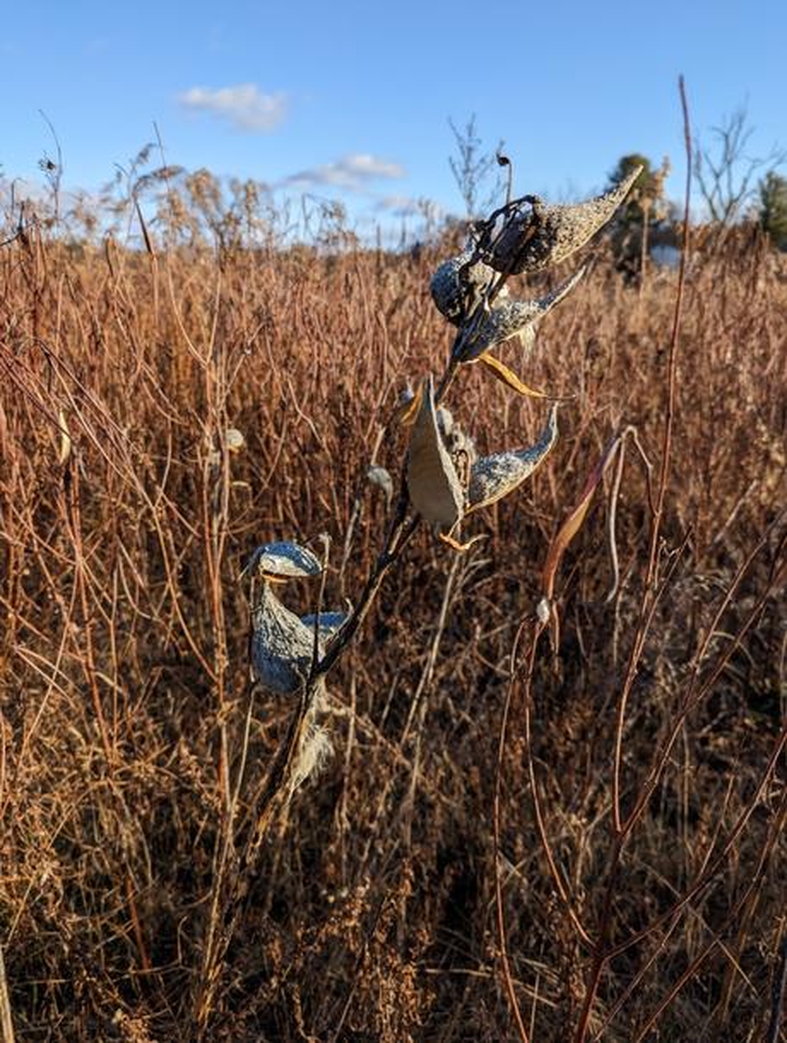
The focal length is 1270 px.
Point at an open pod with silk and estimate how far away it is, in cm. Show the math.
Position in the image: (461, 469)
Edges: (408, 477), (546, 455)
Size in the image = √((546 - 408)² + (477 - 455)²) = 140 px
Physical size ≈ 7.6 cm
Depth = focal length · physical size / size in the image = 1270 · 7.6 / 140 = 68.9 cm
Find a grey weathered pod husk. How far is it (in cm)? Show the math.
Position in the image: (551, 229)
Edges: (486, 262), (640, 171)
Size in the image = √((640 - 486)² + (262 - 171)²) = 179 px
Physical size ≈ 9.5 cm
Depth = focal length · physical size / size in the image = 1270 · 9.5 / 179 = 67.4 cm
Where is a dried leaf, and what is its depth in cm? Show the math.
Position in the image: (575, 518)
Edges: (544, 597), (616, 435)
Size in the image = √((616 - 544)² + (597 - 435)²) = 177 px
Physical size ≈ 10.3 cm
Depth = focal length · physical size / size in the image = 1270 · 10.3 / 177 = 73.9 cm
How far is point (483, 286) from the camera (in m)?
0.705
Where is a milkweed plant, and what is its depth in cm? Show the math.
Position in the image: (430, 455)
Edges: (271, 794), (640, 168)
Size in the image = √((640 - 271)² + (794 - 168)²) = 727 px
Physical size ≈ 40.2 cm
Depth = focal length · physical size / size in the image = 1270 · 40.2 / 727 = 70.2 cm
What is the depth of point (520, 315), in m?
0.680
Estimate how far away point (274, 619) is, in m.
0.798
